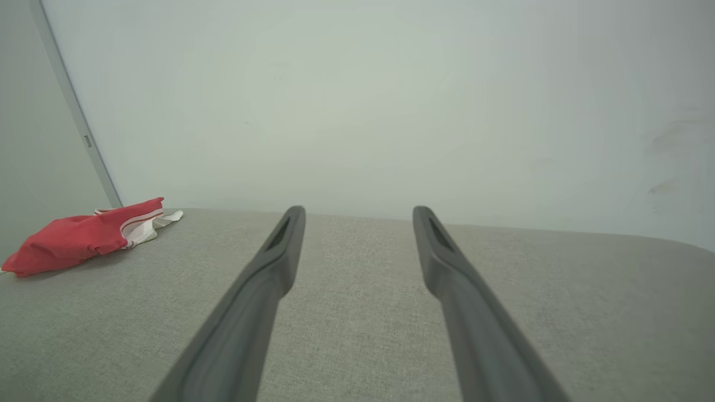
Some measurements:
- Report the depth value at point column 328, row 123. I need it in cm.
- 62.0 centimetres
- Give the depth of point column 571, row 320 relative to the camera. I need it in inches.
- 10.0 inches
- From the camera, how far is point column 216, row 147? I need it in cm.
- 73.9 centimetres
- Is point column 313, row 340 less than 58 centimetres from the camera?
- Yes
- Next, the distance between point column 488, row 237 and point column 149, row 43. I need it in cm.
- 89.6 centimetres
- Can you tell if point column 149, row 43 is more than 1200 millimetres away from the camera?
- No
